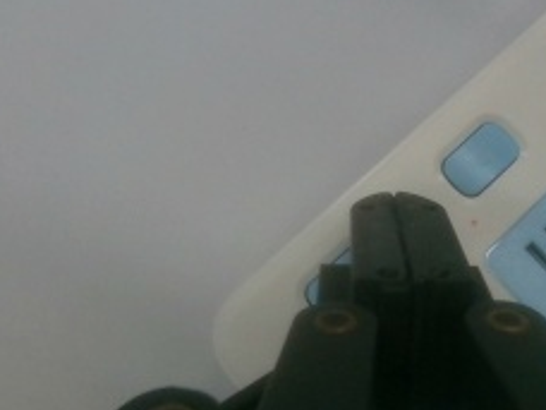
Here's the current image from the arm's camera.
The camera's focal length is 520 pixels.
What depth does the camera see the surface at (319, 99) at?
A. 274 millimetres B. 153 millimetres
B.
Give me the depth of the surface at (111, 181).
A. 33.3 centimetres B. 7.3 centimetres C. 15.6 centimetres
C.
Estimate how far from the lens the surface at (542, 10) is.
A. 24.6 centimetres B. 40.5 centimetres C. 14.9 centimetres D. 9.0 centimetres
C.
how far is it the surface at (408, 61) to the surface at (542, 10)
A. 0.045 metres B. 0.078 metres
A.
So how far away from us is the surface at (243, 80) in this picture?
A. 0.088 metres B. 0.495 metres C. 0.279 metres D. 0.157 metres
D.
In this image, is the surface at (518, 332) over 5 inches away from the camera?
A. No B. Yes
A.
